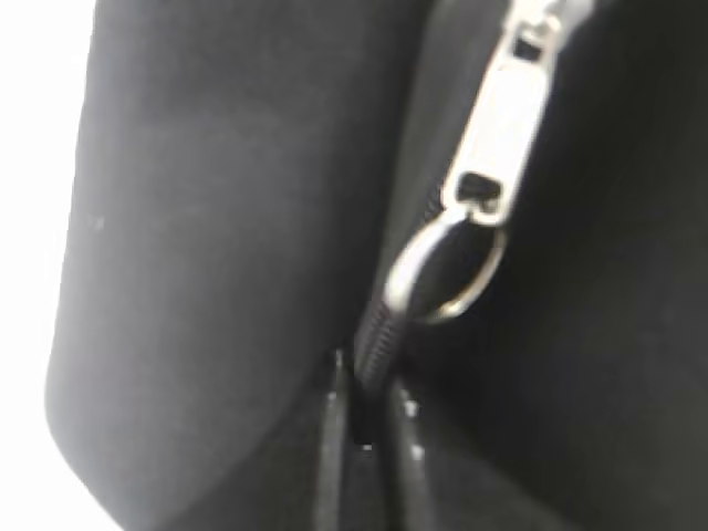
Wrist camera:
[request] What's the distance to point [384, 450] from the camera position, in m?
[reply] 0.098
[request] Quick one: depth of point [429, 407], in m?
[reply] 0.093
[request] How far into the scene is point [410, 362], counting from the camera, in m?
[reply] 0.116
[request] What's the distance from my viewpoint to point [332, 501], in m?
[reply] 0.067
